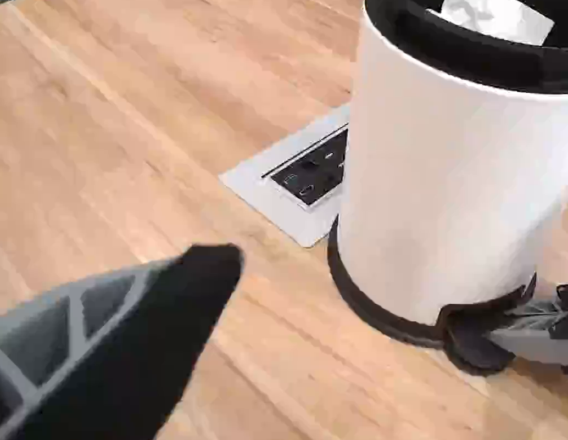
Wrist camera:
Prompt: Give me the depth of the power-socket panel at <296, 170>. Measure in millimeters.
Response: 538 mm

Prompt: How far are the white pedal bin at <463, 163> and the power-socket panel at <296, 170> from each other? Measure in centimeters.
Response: 26.8 cm

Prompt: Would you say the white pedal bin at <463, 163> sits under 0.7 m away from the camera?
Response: yep

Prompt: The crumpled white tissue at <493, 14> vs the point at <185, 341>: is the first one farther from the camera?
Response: yep

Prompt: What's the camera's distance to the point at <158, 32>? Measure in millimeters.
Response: 713 mm

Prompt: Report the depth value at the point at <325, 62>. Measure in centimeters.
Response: 67.7 cm

